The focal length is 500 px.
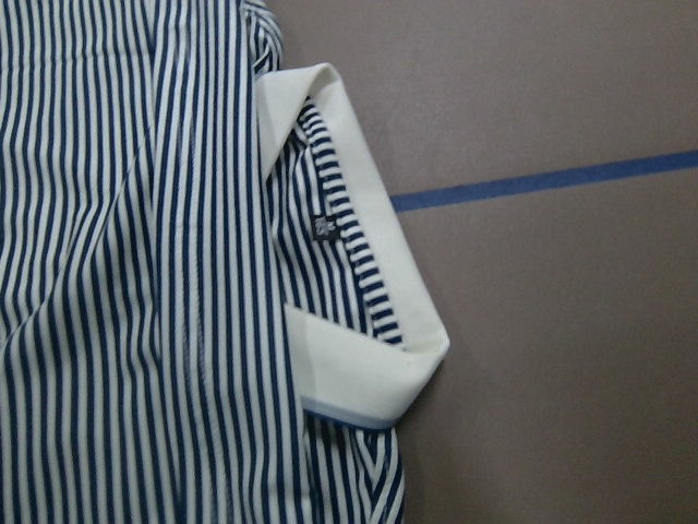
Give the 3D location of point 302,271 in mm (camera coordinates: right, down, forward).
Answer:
(-22, 5, 235)

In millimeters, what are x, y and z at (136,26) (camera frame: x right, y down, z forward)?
(-122, -134, 289)

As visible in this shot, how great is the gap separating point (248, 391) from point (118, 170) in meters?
0.132

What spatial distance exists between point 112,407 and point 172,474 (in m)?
0.039

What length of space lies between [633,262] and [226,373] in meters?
0.199

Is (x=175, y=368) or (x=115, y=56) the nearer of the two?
(x=175, y=368)

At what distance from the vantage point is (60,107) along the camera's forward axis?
0.890 feet

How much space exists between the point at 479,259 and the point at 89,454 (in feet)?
0.634

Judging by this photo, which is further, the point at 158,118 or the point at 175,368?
the point at 158,118

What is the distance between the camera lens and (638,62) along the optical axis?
0.958ft

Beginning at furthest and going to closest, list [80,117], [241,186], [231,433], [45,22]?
1. [45,22]
2. [80,117]
3. [241,186]
4. [231,433]

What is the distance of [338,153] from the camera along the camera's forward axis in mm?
250

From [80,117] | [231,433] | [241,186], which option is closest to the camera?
[231,433]

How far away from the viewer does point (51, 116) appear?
0.269m

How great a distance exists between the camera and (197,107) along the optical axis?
25.8 centimetres

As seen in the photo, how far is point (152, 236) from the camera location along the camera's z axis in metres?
0.238

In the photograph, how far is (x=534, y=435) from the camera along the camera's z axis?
0.217 metres

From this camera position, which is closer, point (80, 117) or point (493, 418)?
point (493, 418)

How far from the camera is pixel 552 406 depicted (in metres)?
0.221

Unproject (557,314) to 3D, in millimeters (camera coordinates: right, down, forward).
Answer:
(97, 26, 237)

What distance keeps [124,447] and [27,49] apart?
0.760ft

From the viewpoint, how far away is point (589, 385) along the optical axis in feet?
0.736

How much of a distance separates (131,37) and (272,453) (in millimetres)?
240
